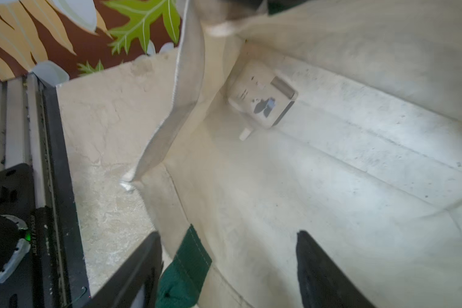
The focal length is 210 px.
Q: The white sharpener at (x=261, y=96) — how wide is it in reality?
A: 81 mm
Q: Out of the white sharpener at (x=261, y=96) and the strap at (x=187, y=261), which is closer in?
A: the strap
